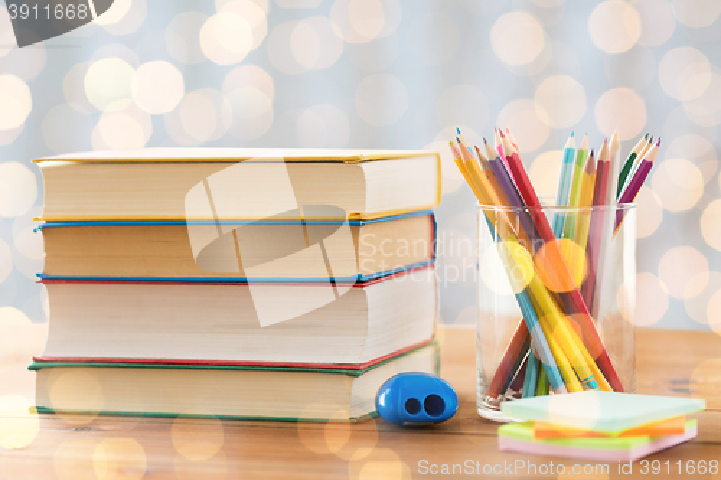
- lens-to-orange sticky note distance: 60 cm
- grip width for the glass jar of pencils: 10 cm
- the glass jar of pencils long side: 14 cm
